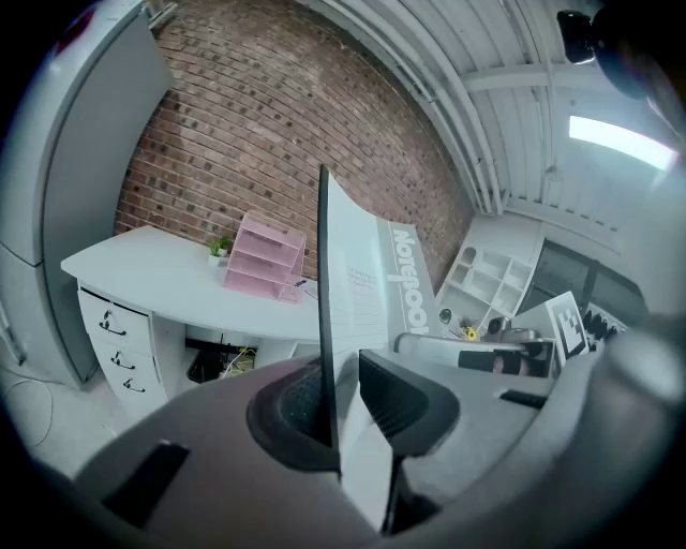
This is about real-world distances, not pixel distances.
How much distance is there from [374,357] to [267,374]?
64mm

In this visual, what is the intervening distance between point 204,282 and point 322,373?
2.062ft

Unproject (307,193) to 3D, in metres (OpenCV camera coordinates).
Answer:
(-0.229, -0.472, 0.905)

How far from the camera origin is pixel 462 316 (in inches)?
72.86

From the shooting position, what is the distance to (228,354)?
0.875 metres

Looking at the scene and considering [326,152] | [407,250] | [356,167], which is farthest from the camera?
[356,167]

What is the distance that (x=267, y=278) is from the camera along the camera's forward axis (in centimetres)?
58.4

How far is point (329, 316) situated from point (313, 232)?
3.244ft

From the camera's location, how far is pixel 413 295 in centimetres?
14.8

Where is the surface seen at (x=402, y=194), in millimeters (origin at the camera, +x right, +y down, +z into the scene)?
(493, -664, 1271)

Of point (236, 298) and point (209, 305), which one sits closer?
point (209, 305)

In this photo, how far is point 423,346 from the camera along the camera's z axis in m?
0.108

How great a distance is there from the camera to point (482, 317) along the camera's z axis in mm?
1630

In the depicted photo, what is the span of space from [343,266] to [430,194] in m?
1.779

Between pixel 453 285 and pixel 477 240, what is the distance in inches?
33.74

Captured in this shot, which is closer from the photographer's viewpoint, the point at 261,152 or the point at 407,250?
the point at 407,250

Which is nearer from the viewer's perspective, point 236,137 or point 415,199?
point 236,137

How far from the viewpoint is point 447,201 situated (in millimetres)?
1638

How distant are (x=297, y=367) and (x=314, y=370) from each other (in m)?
0.010

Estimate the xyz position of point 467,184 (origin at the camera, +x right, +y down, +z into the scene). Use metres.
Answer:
(1.704, -1.207, 1.766)

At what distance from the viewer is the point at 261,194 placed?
781 millimetres

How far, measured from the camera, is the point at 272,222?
2.863 feet

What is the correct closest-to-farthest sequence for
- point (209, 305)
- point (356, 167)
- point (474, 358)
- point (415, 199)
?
point (474, 358)
point (209, 305)
point (356, 167)
point (415, 199)
